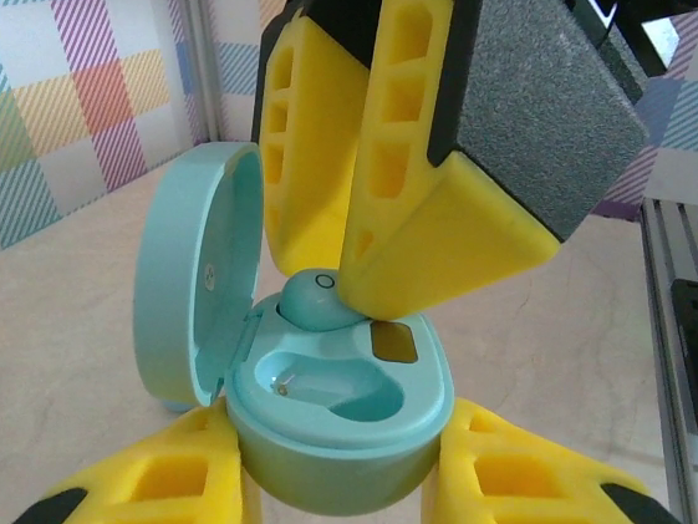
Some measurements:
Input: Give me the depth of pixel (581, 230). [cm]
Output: 62.1cm.
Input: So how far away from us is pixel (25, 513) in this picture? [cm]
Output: 5.6cm.
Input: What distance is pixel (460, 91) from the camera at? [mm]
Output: 72mm.
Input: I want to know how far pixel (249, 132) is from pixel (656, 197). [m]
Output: 0.676m.
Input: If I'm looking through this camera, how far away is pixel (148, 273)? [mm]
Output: 61mm.
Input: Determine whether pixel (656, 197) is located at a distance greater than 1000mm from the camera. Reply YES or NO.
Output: NO.
